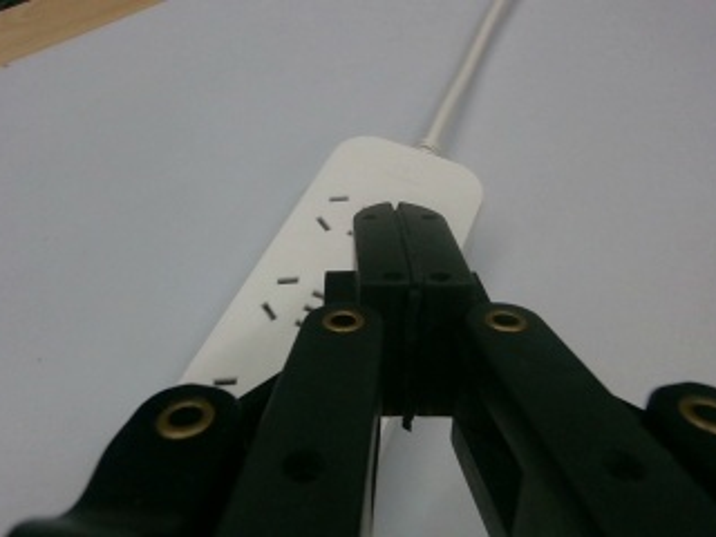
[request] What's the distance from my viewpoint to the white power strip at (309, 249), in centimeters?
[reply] about 18.5cm
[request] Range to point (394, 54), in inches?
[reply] about 11.6in
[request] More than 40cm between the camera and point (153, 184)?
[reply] no
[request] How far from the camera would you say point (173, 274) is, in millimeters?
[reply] about 216mm
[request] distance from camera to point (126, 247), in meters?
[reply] about 0.224m
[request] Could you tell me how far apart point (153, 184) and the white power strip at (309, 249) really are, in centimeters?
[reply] about 10.9cm
